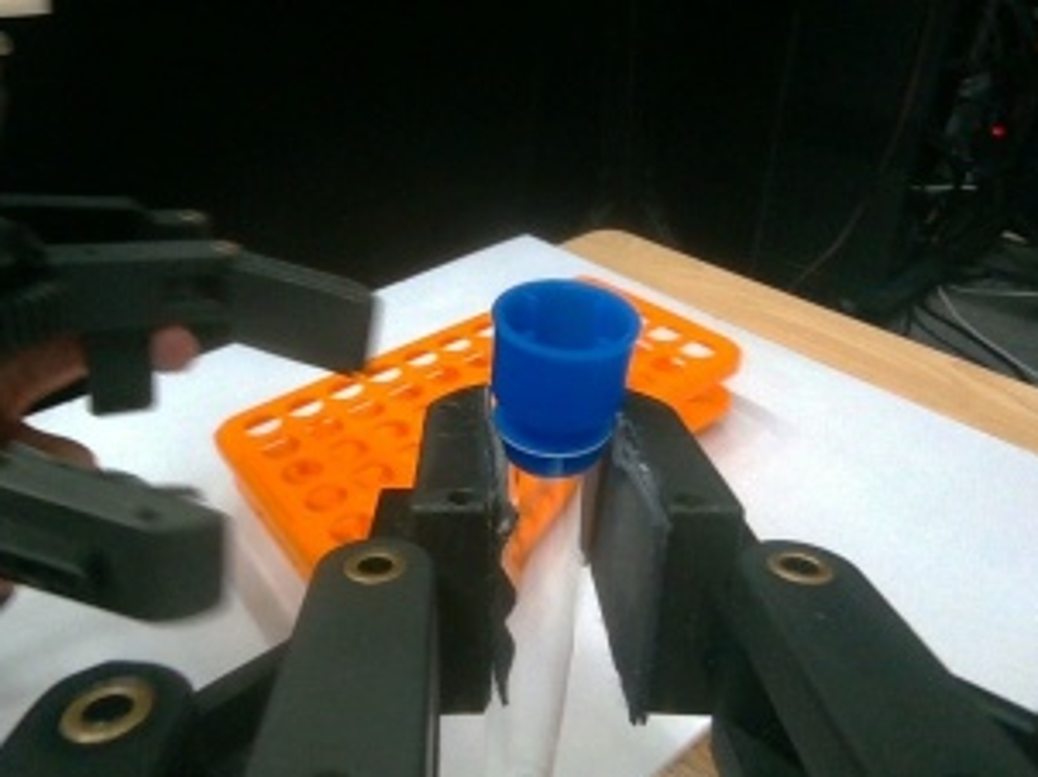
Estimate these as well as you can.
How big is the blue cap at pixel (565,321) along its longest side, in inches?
0.8
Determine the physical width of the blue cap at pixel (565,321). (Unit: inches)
0.5
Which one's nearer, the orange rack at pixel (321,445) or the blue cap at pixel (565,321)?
blue cap
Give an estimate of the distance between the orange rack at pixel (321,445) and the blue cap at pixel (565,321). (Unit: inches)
10.9
